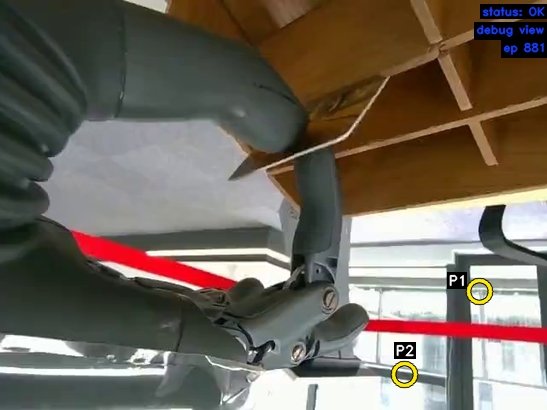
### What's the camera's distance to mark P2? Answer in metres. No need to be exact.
about 3.0 m

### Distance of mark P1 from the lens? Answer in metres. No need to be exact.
about 2.9 m

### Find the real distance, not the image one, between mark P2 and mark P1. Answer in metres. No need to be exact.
about 0.9 m

